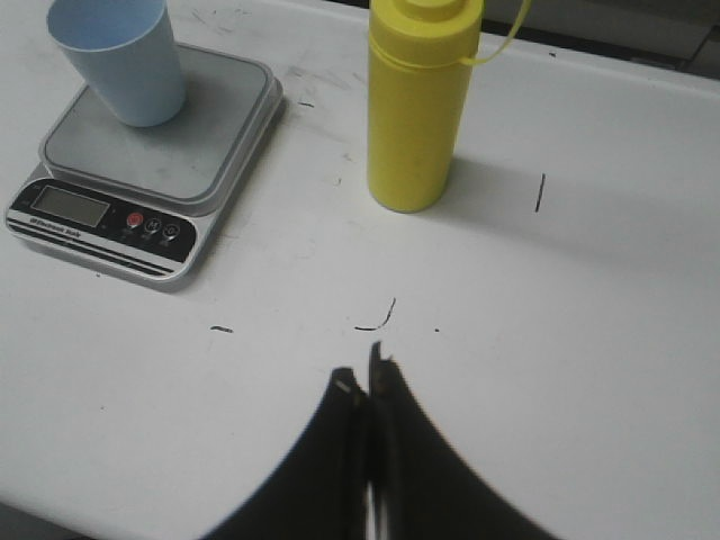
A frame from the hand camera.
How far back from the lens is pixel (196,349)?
Approx. 37.4 centimetres
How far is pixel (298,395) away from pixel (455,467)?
Approx. 29.5 centimetres
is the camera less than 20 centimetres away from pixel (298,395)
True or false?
False
